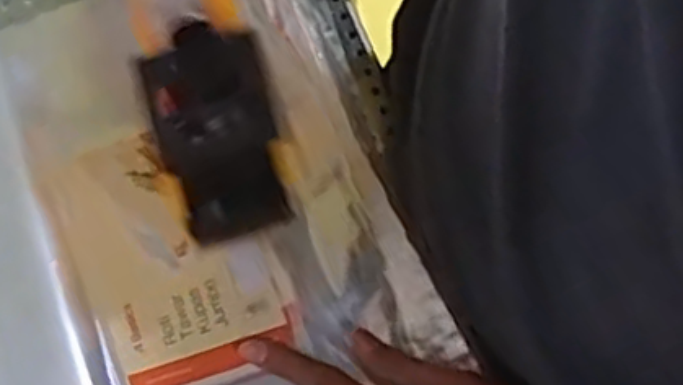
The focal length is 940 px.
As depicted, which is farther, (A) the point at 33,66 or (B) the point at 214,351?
(A) the point at 33,66

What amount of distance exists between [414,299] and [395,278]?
16mm

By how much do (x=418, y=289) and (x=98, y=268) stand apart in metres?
0.164

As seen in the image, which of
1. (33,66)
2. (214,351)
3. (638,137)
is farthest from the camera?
(33,66)

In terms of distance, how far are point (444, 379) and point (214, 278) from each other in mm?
126

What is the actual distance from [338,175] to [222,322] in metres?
0.100

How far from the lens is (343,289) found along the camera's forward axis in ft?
1.619

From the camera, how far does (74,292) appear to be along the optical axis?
18.27 inches

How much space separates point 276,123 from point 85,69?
17.3 cm

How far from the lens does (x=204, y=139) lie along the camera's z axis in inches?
15.41

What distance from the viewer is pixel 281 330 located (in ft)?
1.546

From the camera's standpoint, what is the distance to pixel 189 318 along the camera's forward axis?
1.537 feet

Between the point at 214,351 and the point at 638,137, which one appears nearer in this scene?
the point at 638,137

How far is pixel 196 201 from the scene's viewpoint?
1.294 feet

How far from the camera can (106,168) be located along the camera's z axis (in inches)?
19.29

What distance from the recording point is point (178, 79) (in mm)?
388

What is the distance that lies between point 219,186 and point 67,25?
0.619 ft

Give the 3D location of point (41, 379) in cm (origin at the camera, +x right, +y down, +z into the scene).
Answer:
(-15.7, 9.8, 47.3)

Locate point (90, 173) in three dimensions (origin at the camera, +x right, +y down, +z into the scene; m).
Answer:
(-0.133, -0.010, 0.487)

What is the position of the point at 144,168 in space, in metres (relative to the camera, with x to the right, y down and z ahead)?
(-0.105, -0.013, 0.493)

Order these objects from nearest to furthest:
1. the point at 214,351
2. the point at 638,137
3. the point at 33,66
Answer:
the point at 638,137 → the point at 214,351 → the point at 33,66

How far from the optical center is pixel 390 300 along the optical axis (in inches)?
19.36
